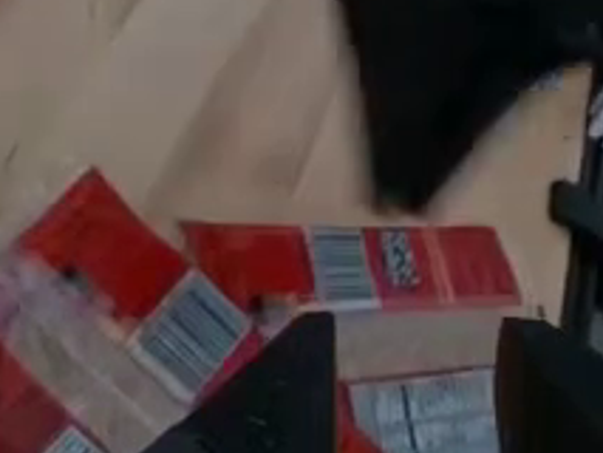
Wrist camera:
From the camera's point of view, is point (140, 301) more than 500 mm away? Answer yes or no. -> no
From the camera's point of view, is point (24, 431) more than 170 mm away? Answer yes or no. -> yes
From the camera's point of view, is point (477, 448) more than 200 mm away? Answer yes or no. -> yes
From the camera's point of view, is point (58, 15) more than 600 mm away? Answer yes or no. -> no
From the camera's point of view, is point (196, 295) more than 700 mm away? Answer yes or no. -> no
